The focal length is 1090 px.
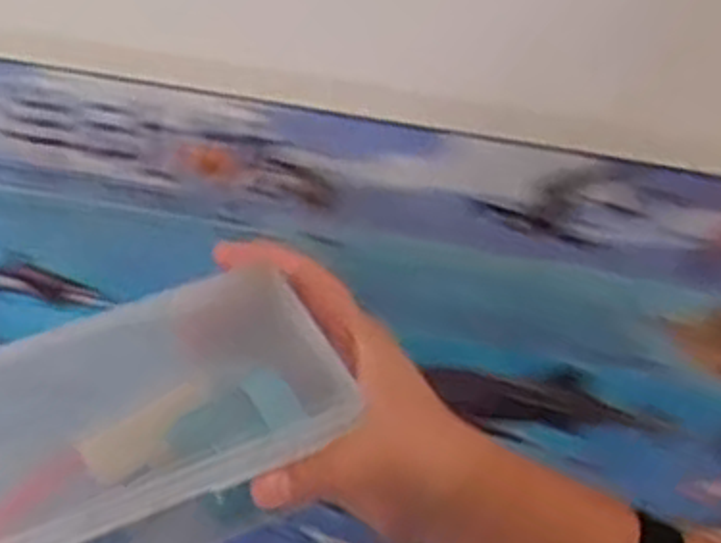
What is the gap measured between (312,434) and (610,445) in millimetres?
312

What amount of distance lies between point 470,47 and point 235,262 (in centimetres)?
14.8

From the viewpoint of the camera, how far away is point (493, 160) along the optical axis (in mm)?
539

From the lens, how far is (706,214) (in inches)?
21.27

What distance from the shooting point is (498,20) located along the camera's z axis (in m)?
0.47

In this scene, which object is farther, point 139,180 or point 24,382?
point 139,180

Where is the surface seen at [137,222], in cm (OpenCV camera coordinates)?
(-12.6, -2.8, 61.2)

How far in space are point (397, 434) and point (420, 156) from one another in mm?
164

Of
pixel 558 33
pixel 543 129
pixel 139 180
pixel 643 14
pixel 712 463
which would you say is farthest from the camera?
pixel 712 463

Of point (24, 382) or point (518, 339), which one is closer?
point (24, 382)

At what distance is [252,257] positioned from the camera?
0.46m

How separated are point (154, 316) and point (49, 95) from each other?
173 mm

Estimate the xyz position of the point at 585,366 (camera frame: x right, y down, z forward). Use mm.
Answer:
(128, 54, 627)

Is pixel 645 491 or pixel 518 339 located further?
pixel 645 491

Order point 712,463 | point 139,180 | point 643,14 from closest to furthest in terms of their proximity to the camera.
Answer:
point 643,14 < point 139,180 < point 712,463

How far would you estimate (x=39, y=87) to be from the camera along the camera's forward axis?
56.2cm

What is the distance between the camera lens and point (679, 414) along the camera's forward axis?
0.64m

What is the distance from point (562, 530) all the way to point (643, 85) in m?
0.19

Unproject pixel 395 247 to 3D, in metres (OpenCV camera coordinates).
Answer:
(0.019, -0.013, 0.591)

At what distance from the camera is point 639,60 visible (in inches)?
17.74

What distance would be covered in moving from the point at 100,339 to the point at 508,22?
0.717 ft

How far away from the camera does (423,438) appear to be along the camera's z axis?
448 mm

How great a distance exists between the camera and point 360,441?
0.42 meters
